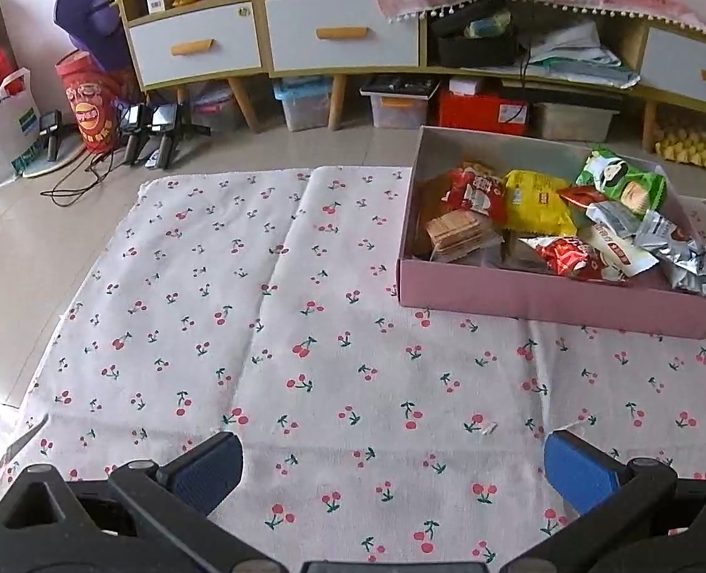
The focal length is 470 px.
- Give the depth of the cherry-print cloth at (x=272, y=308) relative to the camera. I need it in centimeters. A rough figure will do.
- Around 35 centimeters.
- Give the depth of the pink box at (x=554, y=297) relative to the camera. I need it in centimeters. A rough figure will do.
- Around 30 centimeters.
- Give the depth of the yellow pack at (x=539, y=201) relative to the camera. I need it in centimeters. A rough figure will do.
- Around 34 centimeters.
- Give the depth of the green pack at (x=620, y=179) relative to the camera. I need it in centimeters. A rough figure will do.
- Around 34 centimeters.
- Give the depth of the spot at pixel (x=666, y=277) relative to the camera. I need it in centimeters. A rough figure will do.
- Around 30 centimeters.
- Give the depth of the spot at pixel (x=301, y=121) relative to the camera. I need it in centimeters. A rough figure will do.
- Around 123 centimeters.
